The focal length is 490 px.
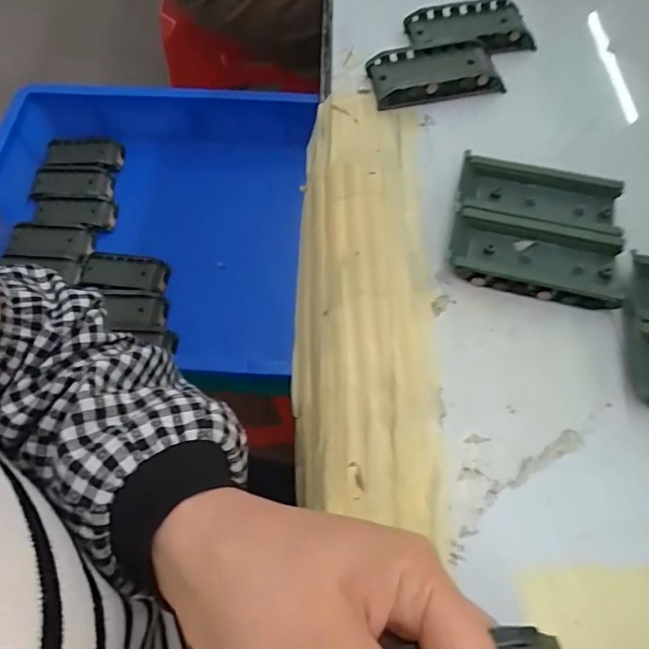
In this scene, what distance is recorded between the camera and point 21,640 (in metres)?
0.134

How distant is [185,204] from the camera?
2.480 feet

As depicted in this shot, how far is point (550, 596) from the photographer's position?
8.57 inches

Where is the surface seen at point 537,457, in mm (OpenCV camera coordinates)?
(107, 67, 243)

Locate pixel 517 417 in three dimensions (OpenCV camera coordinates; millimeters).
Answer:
(101, 49, 253)

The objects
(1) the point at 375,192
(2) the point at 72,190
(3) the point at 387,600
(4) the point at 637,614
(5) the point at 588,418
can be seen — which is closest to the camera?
(3) the point at 387,600

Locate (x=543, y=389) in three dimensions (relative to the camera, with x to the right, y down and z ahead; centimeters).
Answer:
(11.7, 3.5, 26.0)

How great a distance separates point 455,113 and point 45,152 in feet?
1.863

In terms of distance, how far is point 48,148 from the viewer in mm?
652

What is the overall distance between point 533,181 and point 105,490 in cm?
29.3

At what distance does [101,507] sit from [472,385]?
0.608 ft

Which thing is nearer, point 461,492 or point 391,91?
point 461,492

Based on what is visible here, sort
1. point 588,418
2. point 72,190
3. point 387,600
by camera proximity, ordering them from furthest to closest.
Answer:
1. point 72,190
2. point 588,418
3. point 387,600

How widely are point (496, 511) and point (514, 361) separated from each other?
8.0 centimetres

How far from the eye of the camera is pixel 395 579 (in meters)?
0.157

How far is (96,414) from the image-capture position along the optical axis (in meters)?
0.202

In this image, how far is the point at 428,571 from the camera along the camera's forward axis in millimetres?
160

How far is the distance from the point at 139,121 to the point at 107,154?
0.061 m

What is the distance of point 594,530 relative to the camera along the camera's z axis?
0.751 ft

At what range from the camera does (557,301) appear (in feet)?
0.914

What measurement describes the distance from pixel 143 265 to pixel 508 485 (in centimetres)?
47.0

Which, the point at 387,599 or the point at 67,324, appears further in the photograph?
the point at 67,324

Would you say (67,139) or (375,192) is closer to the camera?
(375,192)
